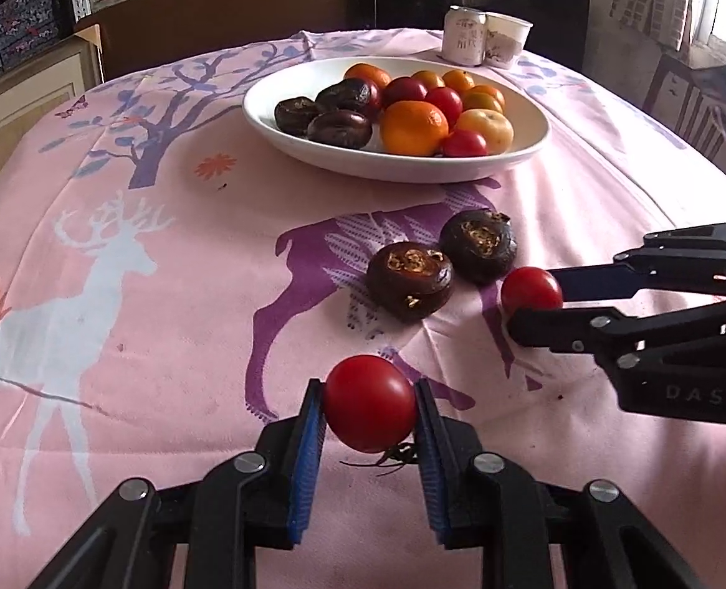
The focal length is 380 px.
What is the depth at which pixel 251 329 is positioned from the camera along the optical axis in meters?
0.175

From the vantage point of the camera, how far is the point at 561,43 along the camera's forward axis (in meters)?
1.167

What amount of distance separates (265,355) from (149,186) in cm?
18.5

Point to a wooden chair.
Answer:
[678,102]

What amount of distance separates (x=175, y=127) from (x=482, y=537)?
0.397m

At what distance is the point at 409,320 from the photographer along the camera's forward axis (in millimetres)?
179

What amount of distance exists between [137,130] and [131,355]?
29.3 cm

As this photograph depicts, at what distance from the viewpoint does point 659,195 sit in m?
0.275

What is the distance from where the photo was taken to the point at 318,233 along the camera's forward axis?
0.719 feet

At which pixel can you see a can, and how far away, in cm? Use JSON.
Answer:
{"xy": [465, 36], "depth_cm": 45.0}

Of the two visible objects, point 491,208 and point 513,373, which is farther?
point 491,208

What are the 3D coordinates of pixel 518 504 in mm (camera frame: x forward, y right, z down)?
(61, 30, 40)

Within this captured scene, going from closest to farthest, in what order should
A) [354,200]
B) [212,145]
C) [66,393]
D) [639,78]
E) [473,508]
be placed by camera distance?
[473,508], [66,393], [354,200], [212,145], [639,78]

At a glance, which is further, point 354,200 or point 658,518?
point 354,200

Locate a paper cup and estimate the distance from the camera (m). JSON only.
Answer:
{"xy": [507, 38], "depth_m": 0.451}

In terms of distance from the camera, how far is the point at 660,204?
0.264 metres

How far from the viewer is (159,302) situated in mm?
182

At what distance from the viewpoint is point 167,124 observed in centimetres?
33.0

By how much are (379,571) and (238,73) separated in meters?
0.546

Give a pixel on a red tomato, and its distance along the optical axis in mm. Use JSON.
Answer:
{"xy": [369, 414], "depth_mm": 101}

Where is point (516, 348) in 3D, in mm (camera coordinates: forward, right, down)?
(171, 73, 26)
